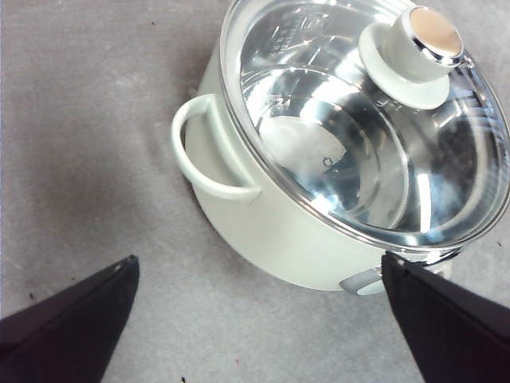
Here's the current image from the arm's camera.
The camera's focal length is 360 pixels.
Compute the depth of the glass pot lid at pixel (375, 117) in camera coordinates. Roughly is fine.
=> About 38 cm.
